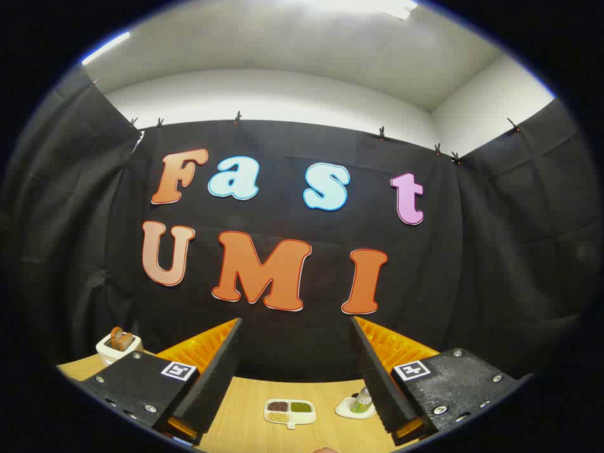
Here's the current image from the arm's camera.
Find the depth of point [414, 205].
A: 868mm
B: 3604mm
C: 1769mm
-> A
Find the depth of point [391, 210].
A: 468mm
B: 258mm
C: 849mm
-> C
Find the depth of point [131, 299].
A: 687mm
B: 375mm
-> A
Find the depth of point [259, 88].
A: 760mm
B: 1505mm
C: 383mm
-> B
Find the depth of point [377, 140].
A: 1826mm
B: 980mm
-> B
